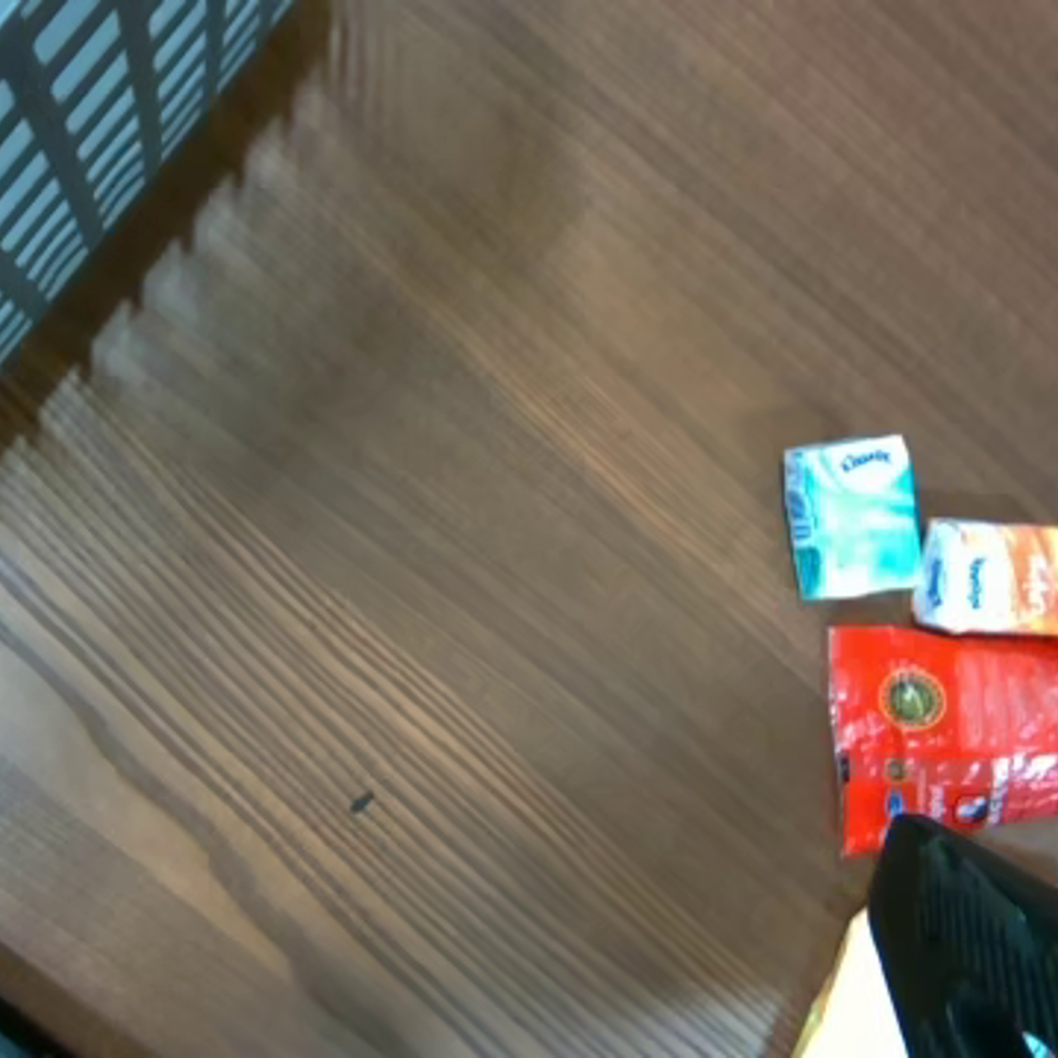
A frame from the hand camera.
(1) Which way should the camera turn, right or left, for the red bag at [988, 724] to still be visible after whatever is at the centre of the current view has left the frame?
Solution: right
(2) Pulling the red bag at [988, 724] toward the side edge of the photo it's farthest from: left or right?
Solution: left
